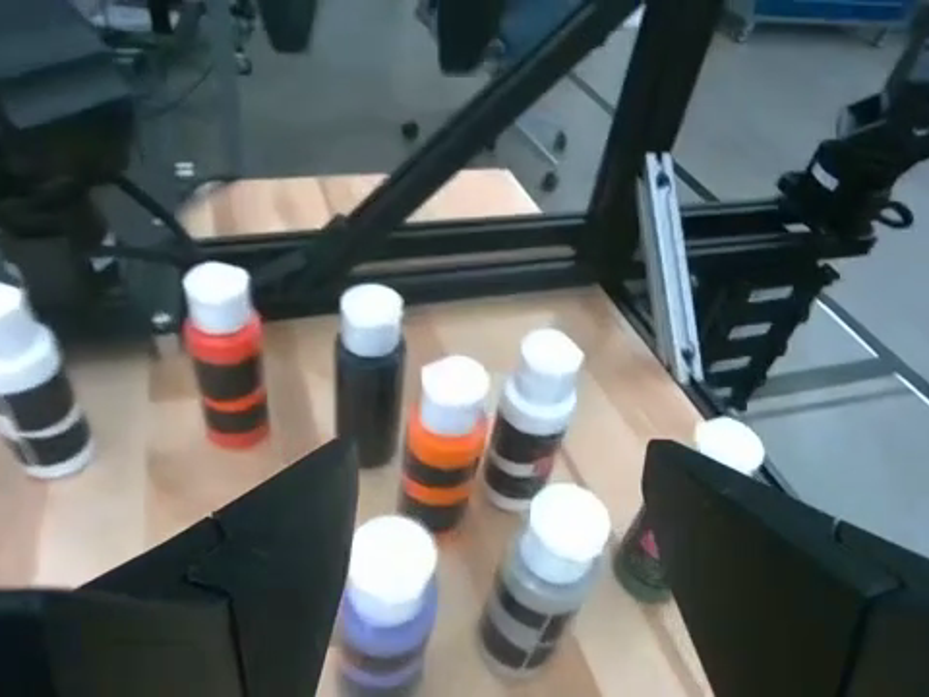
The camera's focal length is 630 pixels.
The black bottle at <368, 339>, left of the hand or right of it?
left
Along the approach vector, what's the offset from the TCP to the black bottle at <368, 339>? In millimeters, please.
164 mm
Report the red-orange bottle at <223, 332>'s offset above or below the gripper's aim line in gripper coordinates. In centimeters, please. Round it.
down by 3 cm
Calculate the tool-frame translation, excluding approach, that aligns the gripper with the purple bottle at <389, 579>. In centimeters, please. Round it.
left by 3 cm, down by 7 cm
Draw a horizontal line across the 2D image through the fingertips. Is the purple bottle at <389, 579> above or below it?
below
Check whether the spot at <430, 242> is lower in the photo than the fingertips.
no
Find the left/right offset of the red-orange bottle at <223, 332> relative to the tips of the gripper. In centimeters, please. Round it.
left by 12 cm
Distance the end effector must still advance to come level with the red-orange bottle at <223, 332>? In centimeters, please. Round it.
17 cm
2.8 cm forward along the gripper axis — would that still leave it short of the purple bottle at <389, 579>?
yes
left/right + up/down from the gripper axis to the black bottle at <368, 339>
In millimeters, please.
left by 49 mm, down by 33 mm
